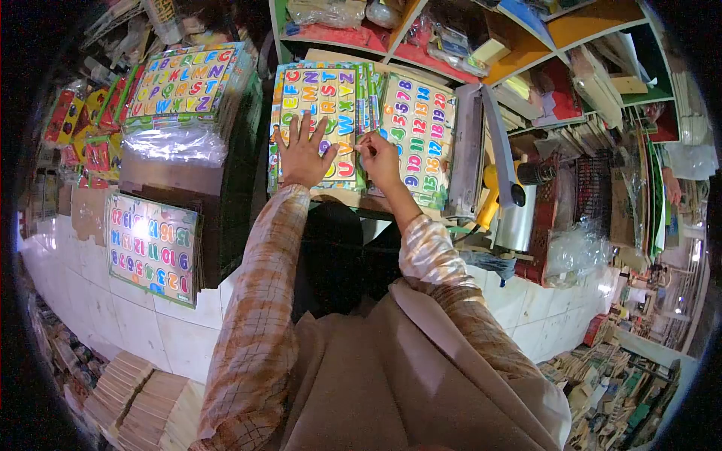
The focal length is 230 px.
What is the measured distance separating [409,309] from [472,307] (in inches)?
3.61

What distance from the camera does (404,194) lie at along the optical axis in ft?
1.359

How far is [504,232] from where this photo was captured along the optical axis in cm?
77.6

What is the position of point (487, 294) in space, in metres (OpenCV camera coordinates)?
(0.608, 0.353, 1.079)

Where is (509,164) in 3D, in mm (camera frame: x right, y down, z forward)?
(287, -131, 407)

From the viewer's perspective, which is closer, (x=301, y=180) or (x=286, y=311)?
(x=286, y=311)

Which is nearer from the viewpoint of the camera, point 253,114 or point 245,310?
point 245,310

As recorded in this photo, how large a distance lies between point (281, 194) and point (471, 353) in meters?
0.357

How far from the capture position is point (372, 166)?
42.1 centimetres

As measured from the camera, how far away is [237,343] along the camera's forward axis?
174 millimetres

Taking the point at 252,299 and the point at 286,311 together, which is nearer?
the point at 252,299

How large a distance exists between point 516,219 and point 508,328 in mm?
826

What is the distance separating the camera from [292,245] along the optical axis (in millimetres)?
315

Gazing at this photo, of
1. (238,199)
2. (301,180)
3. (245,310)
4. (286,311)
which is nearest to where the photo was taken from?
(245,310)

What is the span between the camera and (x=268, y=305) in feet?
0.746

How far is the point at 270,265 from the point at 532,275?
102.5 cm

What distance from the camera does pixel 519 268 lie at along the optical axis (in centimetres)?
88.4

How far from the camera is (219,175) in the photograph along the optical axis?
436 millimetres

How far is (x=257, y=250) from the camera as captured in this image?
27.0cm

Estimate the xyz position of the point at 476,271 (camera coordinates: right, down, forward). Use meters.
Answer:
(0.525, 0.222, 1.062)

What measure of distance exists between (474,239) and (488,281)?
322 millimetres

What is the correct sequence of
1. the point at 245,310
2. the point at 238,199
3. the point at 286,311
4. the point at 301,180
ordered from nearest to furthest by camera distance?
the point at 245,310, the point at 286,311, the point at 301,180, the point at 238,199

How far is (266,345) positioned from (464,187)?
0.514 meters
